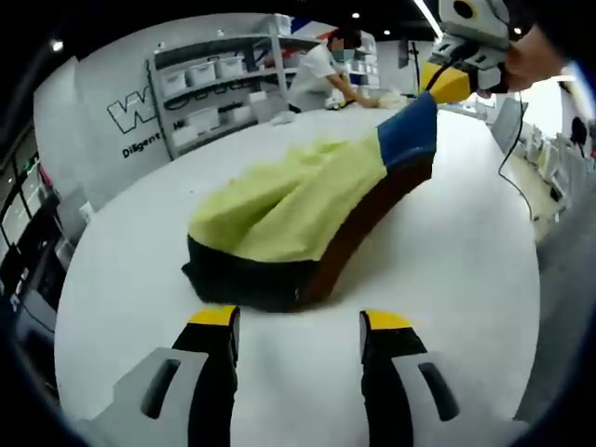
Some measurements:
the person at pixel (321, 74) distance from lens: 1.09 m
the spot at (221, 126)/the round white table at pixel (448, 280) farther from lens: the spot at (221, 126)
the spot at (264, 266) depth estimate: 0.15 m
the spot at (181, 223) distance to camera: 0.29 m
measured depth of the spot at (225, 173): 0.43 m
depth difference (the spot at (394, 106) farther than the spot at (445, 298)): 0.96 m
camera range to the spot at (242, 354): 0.12 m
